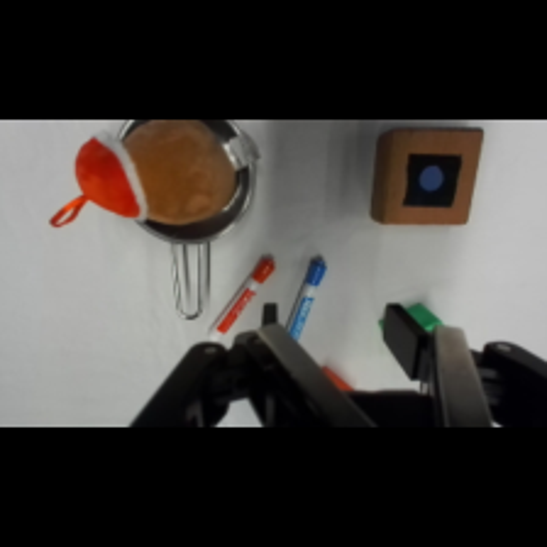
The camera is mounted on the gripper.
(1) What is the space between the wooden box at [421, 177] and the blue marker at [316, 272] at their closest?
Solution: 70 mm
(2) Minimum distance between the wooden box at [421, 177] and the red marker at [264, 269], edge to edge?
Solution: 116 mm
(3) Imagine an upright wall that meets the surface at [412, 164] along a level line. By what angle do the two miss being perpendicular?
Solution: 1 deg
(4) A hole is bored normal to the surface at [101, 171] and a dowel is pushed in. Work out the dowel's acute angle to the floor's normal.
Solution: 16 deg
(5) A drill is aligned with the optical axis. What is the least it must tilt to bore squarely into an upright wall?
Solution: 75 deg
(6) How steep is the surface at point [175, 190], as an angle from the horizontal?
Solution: 28 deg
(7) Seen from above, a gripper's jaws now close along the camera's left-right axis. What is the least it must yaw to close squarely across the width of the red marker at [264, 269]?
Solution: 31 deg
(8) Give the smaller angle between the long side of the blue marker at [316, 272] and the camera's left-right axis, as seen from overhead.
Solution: 72 deg
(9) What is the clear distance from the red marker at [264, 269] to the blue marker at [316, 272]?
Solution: 37 mm
